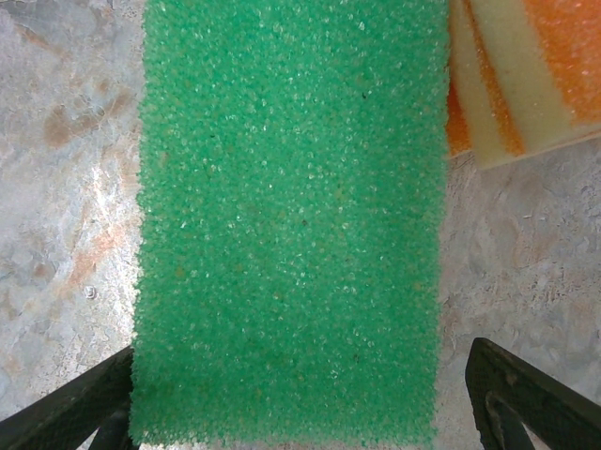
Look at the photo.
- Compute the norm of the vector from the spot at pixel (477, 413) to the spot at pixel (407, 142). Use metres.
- It comes to 0.068 metres.
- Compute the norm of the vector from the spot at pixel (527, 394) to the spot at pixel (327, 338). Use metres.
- It comes to 0.040 metres.
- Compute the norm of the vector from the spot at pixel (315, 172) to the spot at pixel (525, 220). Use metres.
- It comes to 0.089 metres.
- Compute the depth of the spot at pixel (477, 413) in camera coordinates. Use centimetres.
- Somewhere near 8.9 centimetres.
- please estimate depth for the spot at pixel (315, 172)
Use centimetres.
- The spot at pixel (315, 172) sits about 7.9 centimetres away.
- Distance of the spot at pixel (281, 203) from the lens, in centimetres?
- 7.8 centimetres from the camera.
